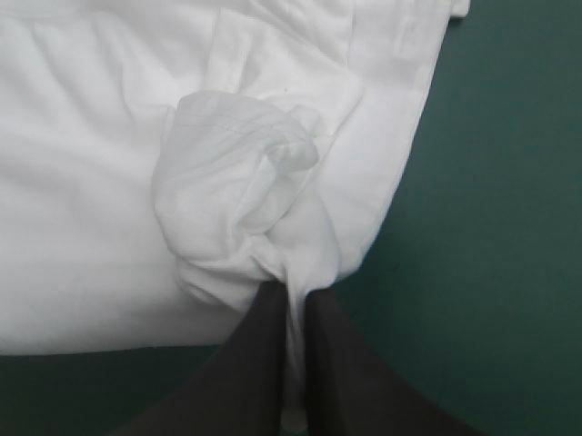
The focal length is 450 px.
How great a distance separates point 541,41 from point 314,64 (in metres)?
0.117

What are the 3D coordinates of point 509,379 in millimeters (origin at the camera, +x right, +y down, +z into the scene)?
(115, 96, 238)

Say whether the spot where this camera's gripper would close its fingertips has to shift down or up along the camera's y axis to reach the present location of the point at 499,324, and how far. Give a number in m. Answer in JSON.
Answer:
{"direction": "down", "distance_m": 0.035}

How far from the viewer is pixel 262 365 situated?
79mm

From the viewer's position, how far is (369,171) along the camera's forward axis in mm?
235

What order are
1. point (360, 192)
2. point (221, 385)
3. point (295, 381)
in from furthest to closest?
point (360, 192) > point (295, 381) > point (221, 385)

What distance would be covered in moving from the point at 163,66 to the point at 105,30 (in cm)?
3.9

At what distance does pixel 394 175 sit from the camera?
0.777ft

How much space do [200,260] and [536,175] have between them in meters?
0.187

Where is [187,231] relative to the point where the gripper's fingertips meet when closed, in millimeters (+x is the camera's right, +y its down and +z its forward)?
(-32, -22, 11)

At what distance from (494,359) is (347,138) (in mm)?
140

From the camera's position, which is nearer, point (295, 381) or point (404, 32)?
point (295, 381)

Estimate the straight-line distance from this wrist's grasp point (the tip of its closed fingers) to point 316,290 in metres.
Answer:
0.015

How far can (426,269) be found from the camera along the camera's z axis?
24.4 cm

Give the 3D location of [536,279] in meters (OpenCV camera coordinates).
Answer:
(0.128, 0.043, 0.236)

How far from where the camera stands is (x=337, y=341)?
0.288ft

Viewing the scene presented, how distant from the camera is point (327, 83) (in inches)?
9.32

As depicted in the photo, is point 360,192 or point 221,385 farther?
point 360,192

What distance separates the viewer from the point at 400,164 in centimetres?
23.8

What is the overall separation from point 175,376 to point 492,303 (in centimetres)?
18.1

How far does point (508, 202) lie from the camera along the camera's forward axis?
0.237 m

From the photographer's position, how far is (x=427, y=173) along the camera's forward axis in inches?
9.54

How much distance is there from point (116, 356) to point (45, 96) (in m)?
0.153

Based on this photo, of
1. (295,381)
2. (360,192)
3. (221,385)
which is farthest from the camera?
(360,192)

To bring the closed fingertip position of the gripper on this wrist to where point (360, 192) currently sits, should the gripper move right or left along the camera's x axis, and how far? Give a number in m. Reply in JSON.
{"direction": "right", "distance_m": 0.035}

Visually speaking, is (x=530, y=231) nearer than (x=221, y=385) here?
No

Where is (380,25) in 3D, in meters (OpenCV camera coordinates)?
(0.048, -0.091, 0.240)
